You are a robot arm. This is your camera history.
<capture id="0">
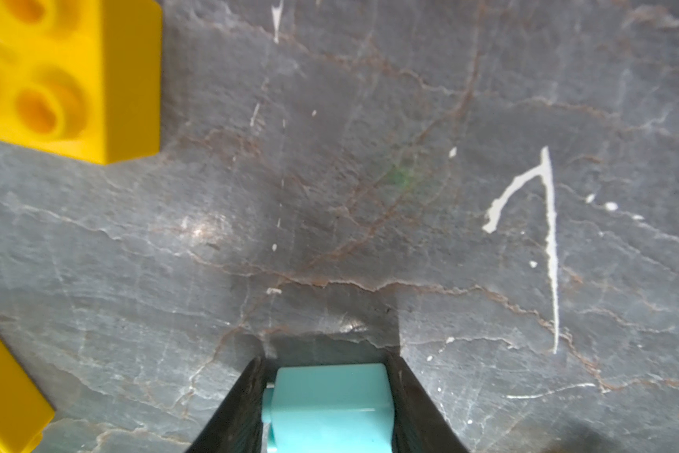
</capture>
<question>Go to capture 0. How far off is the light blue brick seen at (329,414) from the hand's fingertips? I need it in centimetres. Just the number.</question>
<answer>1.5</answer>
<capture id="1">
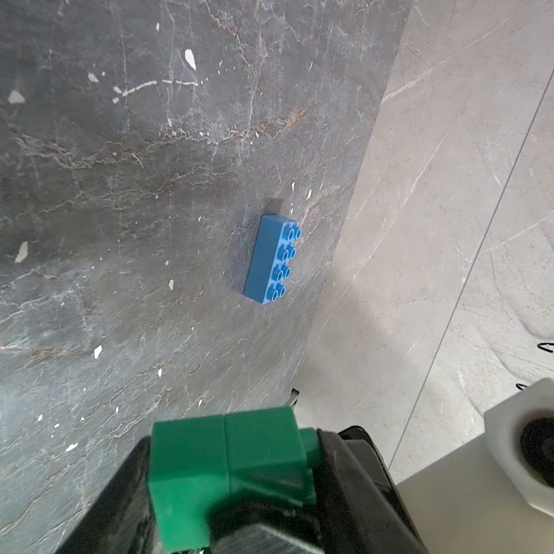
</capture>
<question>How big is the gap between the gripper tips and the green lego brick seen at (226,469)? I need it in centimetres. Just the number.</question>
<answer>2.4</answer>
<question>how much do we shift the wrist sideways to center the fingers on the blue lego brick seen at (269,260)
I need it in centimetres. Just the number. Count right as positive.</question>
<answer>2.5</answer>
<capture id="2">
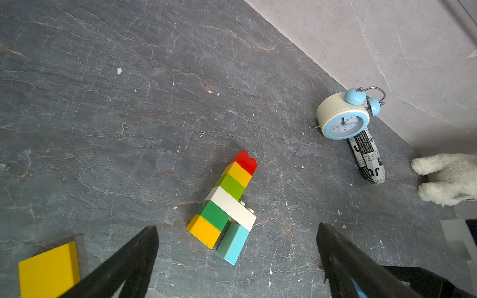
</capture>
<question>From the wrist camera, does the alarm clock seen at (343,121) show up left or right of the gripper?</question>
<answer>right</answer>
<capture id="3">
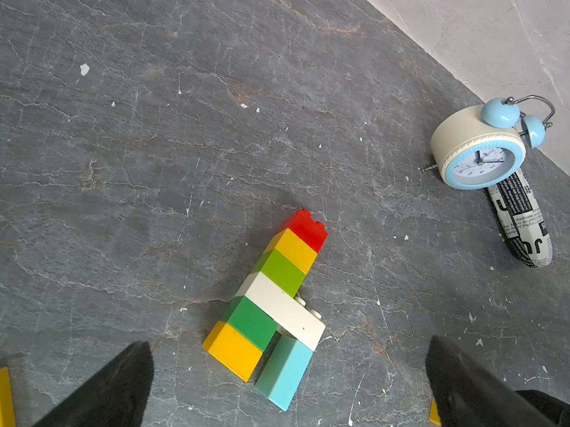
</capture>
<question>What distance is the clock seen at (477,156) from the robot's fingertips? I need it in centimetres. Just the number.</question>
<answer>31.8</answer>
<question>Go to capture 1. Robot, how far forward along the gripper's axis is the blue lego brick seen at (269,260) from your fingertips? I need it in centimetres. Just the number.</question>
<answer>16.8</answer>
